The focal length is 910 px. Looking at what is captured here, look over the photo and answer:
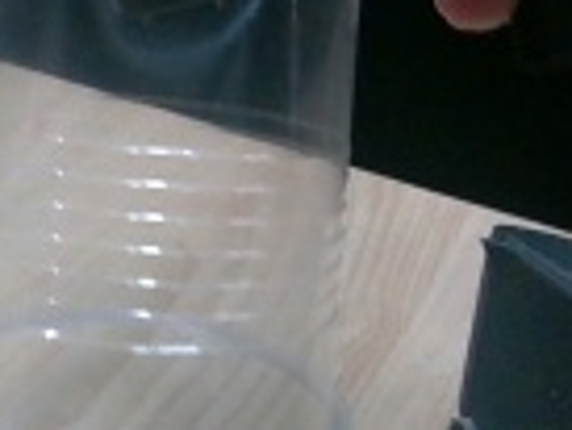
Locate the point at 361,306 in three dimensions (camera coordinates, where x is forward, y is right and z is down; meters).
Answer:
(0.315, 0.024, 0.031)

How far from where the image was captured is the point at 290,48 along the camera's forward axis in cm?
11.4

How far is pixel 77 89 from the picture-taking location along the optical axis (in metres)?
0.111

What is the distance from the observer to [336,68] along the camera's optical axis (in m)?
0.120

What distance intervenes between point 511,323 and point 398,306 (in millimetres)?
221

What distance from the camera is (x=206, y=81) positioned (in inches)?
4.41

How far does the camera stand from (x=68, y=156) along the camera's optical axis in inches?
4.44

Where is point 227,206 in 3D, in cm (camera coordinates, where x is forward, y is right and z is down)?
(11.7, -0.8, -0.1)

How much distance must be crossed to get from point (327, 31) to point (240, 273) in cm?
3.2

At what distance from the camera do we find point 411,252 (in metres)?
0.350

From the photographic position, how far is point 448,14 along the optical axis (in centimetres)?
15.7

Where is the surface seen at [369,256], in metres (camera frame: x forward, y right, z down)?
(0.342, 0.028, 0.016)

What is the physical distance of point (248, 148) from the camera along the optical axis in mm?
116

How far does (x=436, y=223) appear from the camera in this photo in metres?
0.371
